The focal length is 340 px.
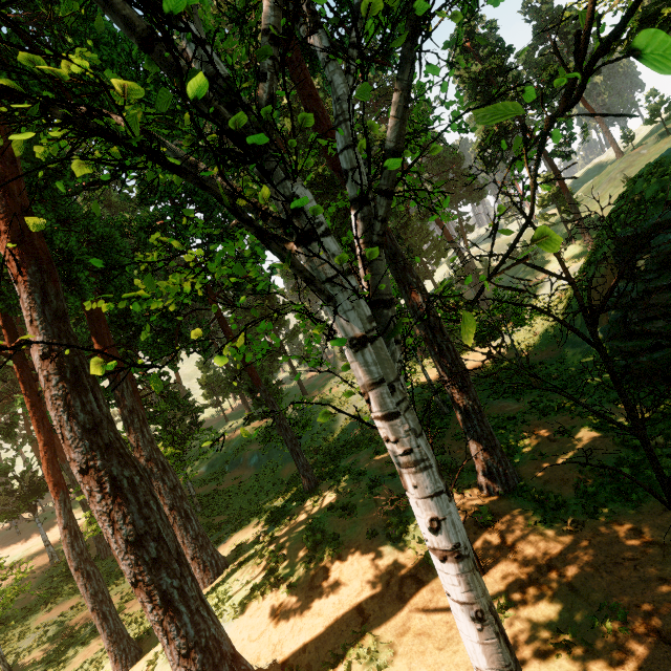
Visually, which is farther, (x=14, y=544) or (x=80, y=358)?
(x=14, y=544)

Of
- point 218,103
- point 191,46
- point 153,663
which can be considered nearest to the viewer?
point 218,103

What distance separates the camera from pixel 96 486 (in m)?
6.78

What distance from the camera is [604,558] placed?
23.9 feet

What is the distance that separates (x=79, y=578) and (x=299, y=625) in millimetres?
7869

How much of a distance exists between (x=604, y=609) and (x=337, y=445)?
1987 cm

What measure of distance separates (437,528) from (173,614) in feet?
20.4

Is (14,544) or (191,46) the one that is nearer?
(191,46)

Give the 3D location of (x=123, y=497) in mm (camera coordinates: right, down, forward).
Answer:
(-4336, 3308, 6852)

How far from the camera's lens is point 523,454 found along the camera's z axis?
12.1 m

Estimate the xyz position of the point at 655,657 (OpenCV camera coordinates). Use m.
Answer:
(4.99, 5.03, 5.23)

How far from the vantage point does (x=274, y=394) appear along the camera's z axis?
113 feet

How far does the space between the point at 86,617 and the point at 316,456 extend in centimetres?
1594

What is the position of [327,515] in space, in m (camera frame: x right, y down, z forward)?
(-0.31, 7.10, 13.25)

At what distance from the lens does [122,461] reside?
710 centimetres

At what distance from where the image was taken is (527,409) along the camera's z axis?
14.3m

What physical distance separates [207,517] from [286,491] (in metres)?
9.68

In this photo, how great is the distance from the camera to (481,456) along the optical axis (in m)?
10.8

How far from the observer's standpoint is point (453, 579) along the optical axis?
4.09m

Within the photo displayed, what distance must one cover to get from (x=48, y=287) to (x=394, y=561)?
37.1 ft

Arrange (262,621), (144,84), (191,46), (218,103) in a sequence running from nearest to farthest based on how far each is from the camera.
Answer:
(218,103)
(191,46)
(262,621)
(144,84)

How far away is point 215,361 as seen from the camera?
337 cm

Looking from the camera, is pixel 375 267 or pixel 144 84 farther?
pixel 144 84
